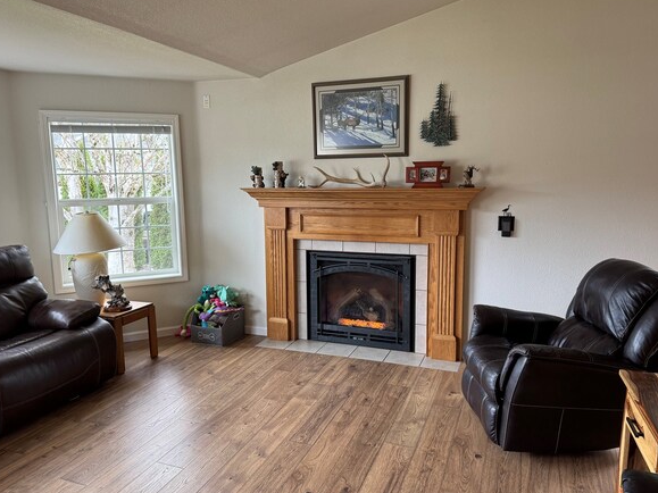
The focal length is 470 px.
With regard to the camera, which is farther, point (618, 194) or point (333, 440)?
point (618, 194)

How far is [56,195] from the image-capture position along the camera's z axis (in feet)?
13.2

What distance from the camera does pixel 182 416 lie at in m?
2.89

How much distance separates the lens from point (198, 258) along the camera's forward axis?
454cm

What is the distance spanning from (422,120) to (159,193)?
2.48 metres

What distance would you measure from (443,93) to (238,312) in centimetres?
259

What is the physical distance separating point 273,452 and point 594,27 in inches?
135

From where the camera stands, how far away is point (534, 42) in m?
3.32

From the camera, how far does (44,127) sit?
393 cm

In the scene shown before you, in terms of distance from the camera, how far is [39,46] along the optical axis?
10.0 feet

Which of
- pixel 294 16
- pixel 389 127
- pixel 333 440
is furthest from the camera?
pixel 389 127

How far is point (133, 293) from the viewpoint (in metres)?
4.29

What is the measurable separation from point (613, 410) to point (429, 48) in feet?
9.03

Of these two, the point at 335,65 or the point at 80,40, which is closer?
the point at 80,40

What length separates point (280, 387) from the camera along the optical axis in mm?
3284

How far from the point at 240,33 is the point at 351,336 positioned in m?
2.56

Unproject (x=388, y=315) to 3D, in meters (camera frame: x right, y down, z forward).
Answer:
(0.51, 0.60, 4.02)

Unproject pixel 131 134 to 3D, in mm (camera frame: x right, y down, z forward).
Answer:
(-1786, -1011, 4228)

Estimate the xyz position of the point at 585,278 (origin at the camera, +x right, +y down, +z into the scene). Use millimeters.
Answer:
(1561, 197, 2805)

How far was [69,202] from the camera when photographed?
408 centimetres

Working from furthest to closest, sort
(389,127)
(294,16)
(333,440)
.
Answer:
(389,127), (294,16), (333,440)

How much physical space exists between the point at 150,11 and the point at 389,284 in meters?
2.61

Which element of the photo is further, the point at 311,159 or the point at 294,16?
the point at 311,159
